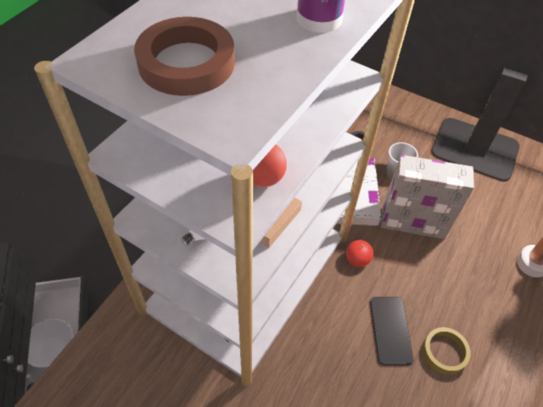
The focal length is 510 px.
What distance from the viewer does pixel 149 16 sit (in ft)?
2.157

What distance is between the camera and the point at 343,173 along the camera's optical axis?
939 mm

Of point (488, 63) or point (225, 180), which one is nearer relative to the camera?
point (225, 180)

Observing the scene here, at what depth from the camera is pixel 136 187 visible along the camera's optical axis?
2.296ft

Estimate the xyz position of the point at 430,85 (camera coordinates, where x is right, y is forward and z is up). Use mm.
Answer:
(420, 1360, 313)

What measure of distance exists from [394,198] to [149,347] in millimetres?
634

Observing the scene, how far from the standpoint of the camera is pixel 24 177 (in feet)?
8.122

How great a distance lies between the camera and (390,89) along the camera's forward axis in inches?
62.66

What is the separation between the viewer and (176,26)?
1.993ft

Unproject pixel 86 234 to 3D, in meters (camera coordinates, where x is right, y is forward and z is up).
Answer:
(-0.829, 2.297, -0.139)

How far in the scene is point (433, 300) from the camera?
1.172 meters

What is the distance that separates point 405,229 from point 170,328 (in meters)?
0.606

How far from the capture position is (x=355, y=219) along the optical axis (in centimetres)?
127.2

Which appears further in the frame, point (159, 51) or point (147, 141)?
point (147, 141)

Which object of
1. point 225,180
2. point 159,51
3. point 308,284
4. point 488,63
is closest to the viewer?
point 159,51

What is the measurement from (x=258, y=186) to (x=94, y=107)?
2.340 meters

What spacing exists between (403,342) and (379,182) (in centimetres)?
44.3
